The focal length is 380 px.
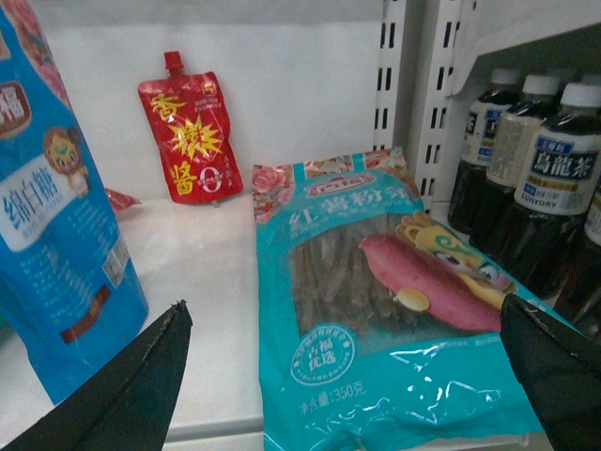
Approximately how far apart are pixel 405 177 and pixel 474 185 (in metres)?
0.096

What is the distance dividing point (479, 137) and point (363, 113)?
0.144m

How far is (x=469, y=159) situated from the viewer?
47.8 centimetres

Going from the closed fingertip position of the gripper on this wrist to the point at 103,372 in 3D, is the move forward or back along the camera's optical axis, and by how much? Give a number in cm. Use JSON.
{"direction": "back", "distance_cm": 2.7}

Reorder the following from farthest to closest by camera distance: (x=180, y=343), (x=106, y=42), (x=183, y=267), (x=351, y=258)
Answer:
(x=106, y=42)
(x=183, y=267)
(x=351, y=258)
(x=180, y=343)

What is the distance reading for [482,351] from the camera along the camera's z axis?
0.217 m

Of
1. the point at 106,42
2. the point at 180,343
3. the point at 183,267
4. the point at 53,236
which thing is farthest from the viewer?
the point at 106,42

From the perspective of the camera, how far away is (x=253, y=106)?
46.0 cm

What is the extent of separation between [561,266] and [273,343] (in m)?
0.306

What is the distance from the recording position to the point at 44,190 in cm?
21.8

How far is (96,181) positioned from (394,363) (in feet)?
0.768

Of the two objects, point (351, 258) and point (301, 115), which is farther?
point (301, 115)

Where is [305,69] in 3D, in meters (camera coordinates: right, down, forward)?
(-0.004, -0.200, 0.450)

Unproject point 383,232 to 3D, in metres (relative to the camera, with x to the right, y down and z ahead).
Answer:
(0.061, -0.003, 0.312)

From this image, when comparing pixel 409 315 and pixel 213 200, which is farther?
pixel 213 200

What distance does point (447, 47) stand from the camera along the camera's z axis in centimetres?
45.6

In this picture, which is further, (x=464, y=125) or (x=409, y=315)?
(x=464, y=125)

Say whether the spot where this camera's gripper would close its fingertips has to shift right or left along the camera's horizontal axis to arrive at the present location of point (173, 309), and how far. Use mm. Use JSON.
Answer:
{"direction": "left", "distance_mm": 42}

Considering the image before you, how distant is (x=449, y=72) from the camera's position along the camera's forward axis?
1.553 ft

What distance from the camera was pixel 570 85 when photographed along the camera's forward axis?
0.324 metres

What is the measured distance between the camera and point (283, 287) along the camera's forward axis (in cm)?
29.9

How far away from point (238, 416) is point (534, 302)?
21.1 cm

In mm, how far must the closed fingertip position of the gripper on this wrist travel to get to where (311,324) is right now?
161

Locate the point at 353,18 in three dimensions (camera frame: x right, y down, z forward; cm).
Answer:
(5.1, -25.1, 43.1)

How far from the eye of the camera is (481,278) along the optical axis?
27.3 centimetres

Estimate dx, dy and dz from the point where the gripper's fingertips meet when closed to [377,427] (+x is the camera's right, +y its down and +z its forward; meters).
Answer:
(0.027, 0.075, 0.094)

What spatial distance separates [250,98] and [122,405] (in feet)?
1.429
